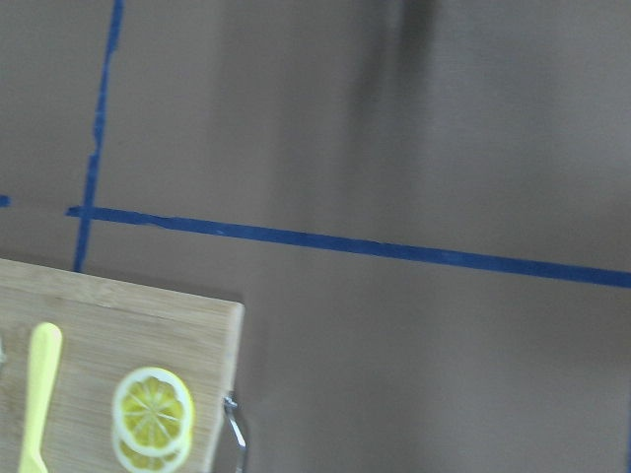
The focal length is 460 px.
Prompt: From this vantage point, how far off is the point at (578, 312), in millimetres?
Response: 294 mm

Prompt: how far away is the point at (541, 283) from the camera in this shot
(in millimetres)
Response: 299 mm

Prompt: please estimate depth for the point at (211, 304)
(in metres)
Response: 0.320 m

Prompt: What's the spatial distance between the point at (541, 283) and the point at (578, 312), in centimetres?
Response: 2.9 cm

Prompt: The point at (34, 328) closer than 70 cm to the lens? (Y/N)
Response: Y

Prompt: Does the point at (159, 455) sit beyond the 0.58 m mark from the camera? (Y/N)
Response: N

